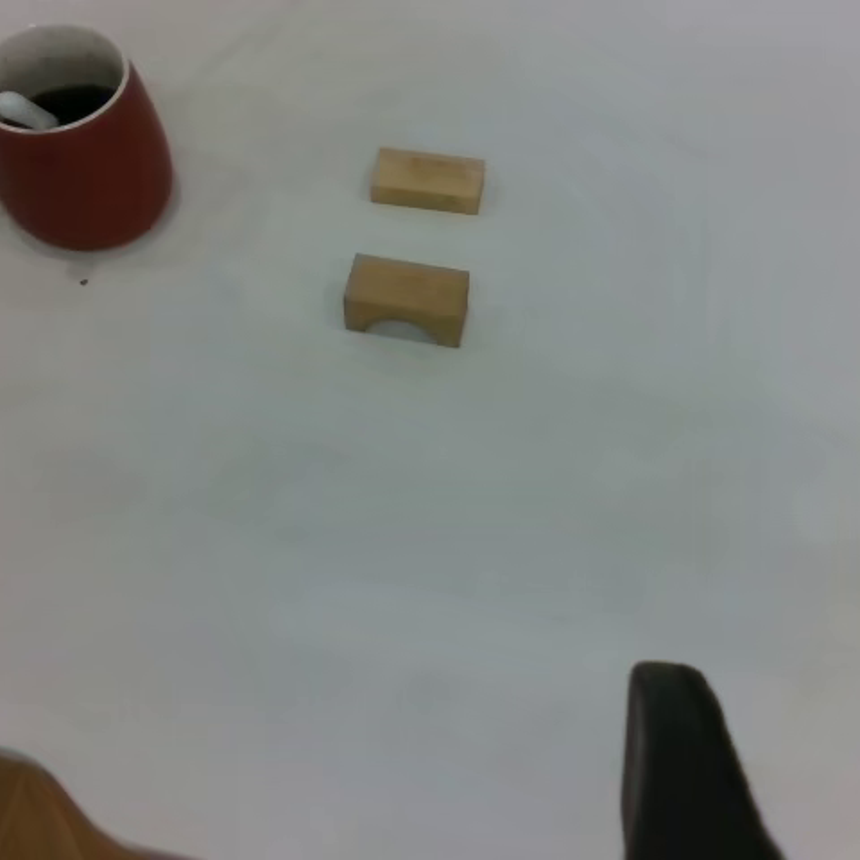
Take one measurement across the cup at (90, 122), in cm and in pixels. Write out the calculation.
Physical size ~ 9.9 cm
Endpoints: (0, 200), (140, 80)
Size in the image = sqrt((140 - 0)**2 + (200 - 80)**2) = 184 px
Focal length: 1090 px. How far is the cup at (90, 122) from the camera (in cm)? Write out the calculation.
Depth = focal length * physical size / size in the image = 1090 * 9.9 / 184 = 58.6 cm
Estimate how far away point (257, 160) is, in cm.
62.7
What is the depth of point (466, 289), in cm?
54.3
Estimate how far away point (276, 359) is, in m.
0.559
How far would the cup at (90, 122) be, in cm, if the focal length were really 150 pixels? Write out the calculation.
Depth = focal length * physical size / size in the image = 150 * 9.9 / 184 = 8.1 cm
